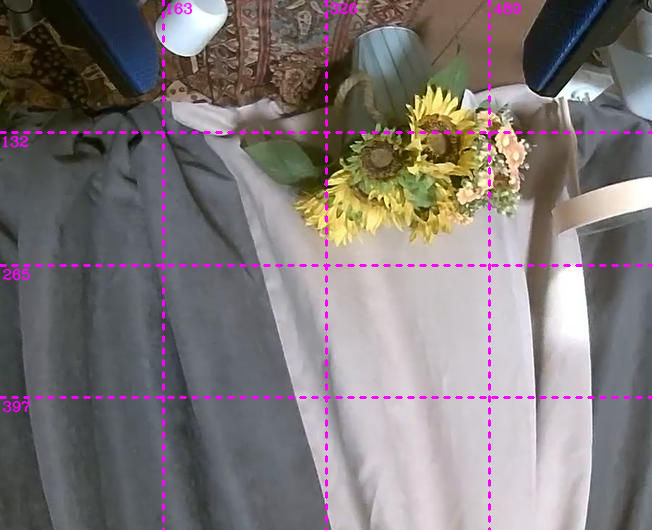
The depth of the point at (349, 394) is 54.7 cm.
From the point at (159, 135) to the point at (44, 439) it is 43.3 cm.
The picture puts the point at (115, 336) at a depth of 50.8 cm.
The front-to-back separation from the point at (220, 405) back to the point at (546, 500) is 8.9 cm.
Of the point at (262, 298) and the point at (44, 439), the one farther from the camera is the point at (262, 298).
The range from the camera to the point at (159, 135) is 57.4 cm.
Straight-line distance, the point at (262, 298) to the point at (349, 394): 18.6 cm.
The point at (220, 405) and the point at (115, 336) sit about 15.8 cm from each other.
